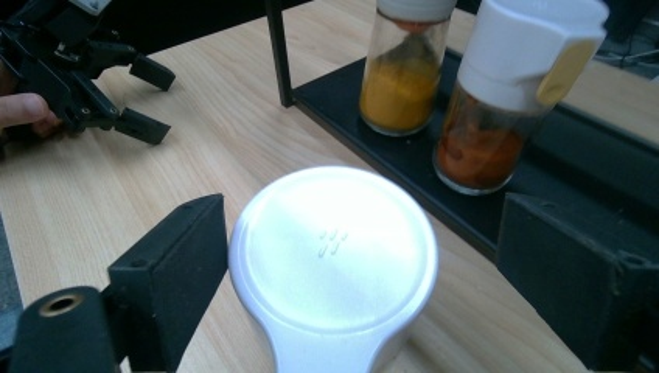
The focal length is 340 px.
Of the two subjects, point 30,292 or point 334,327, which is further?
point 30,292

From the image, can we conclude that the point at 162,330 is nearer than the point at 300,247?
Yes

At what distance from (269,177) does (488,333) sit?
0.642 feet

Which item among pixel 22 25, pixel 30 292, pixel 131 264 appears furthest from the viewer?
pixel 22 25

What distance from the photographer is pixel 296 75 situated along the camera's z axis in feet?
1.29

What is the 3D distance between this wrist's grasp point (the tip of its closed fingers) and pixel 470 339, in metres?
0.14

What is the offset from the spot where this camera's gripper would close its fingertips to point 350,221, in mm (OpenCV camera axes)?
(-2, 2, -13)

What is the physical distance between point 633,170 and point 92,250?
42.3cm

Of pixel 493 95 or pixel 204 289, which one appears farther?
pixel 493 95

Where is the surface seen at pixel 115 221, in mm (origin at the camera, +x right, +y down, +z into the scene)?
(-164, 26, 259)

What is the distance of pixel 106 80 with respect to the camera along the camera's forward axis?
389 millimetres

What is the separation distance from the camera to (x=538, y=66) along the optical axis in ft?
0.53

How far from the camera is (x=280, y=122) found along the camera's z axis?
13.28 inches

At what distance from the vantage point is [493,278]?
226 mm

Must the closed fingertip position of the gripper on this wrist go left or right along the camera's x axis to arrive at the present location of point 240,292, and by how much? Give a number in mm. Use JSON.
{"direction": "left", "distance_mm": 32}

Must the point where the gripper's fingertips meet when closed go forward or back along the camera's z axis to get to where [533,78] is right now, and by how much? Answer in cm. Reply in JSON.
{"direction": "forward", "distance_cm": 5.7}

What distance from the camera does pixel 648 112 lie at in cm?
34.5

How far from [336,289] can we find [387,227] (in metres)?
0.02

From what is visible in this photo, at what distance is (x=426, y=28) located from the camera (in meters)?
0.23

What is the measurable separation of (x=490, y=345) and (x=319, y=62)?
0.34 m

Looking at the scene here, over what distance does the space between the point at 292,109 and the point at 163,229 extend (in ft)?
0.95

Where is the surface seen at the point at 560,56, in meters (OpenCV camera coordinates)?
(0.107, -0.060, 0.154)

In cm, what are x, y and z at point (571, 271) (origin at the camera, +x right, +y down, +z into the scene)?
(5.2, 1.8, 7.1)

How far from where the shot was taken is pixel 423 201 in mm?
256

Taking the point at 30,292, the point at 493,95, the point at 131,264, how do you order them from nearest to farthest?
the point at 131,264
the point at 493,95
the point at 30,292

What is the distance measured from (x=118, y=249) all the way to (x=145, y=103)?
18.4cm

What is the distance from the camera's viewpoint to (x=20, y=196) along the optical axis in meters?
0.28
